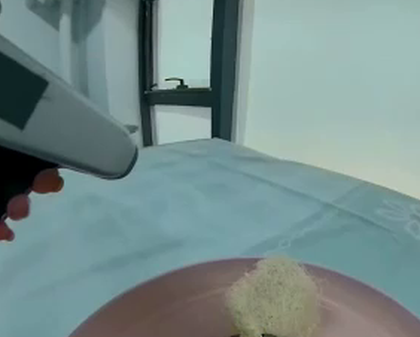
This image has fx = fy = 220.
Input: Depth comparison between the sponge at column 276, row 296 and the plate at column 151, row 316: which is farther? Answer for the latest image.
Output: The plate, it's more distant.
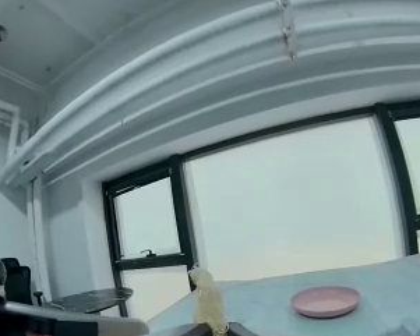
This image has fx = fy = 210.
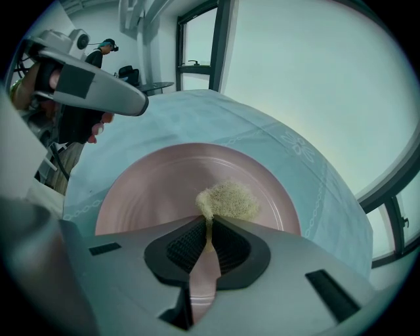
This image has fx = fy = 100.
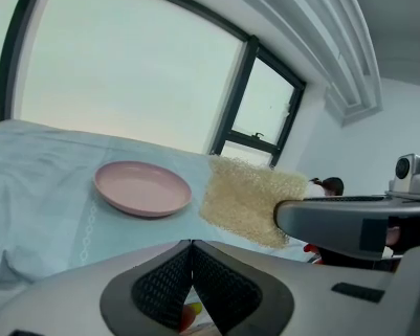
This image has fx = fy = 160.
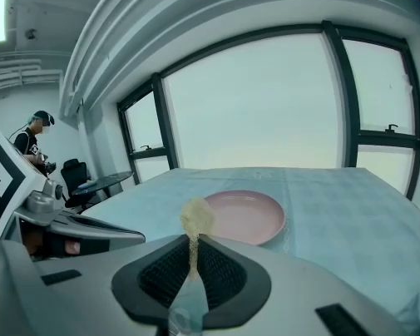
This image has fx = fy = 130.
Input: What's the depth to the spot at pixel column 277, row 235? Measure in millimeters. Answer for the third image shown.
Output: 58mm, roughly.
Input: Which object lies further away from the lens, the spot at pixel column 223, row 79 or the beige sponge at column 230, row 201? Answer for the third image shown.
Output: I think the spot at pixel column 223, row 79.
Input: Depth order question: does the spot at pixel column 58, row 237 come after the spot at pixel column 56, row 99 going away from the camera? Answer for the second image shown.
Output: no
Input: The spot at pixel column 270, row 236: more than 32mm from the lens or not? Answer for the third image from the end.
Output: yes
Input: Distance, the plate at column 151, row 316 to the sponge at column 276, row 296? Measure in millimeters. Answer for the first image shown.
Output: About 94mm, straight-line.
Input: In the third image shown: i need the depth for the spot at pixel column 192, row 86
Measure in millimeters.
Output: 1190mm.
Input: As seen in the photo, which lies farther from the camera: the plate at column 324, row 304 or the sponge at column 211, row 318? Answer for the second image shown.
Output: The more distant is the plate.
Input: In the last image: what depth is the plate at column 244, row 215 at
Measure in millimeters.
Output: The plate at column 244, row 215 sits about 353mm away.
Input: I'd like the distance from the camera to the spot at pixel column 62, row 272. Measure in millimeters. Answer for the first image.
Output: That's 208mm.
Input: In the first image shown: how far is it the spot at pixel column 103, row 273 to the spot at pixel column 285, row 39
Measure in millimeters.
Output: My estimate is 1055mm.
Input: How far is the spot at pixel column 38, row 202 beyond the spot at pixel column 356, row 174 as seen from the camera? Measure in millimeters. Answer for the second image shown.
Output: The gap is 567mm.
